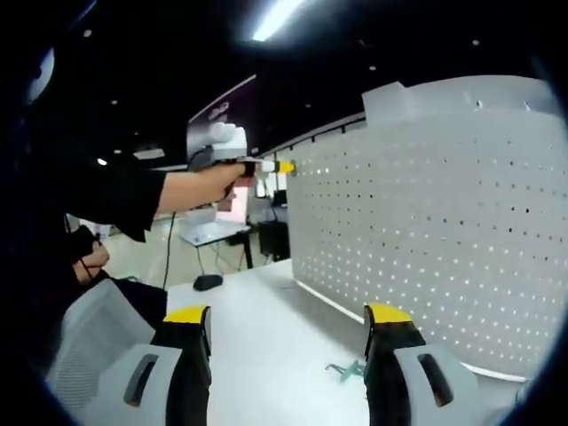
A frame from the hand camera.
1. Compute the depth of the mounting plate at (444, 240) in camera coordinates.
18.5 cm
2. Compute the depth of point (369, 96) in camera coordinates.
231.5 cm
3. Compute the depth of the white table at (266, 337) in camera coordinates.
31.3 cm
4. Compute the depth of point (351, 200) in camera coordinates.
32.5 cm
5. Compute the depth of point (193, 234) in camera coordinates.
79.9 cm
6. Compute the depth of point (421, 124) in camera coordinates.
18.4 cm
